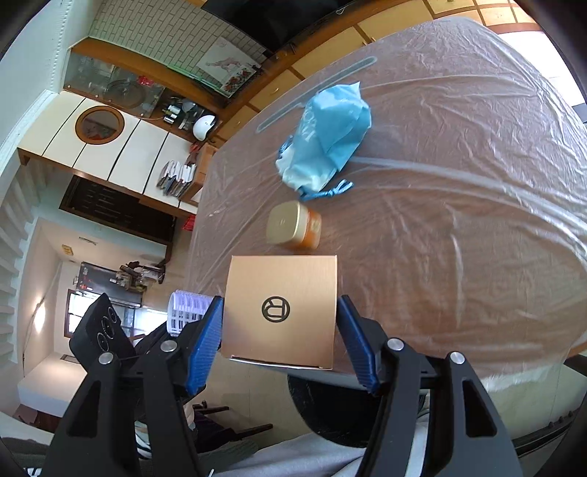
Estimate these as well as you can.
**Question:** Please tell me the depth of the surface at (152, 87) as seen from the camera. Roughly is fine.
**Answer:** approximately 150 centimeters

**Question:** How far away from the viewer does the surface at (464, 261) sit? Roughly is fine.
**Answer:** approximately 13 centimeters

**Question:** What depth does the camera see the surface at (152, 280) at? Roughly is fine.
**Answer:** approximately 356 centimeters

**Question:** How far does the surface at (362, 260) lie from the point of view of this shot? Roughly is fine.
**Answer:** approximately 19 centimeters

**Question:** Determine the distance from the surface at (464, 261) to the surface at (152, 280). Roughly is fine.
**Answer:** approximately 428 centimeters

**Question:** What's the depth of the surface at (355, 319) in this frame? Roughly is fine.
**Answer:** approximately 9 centimeters

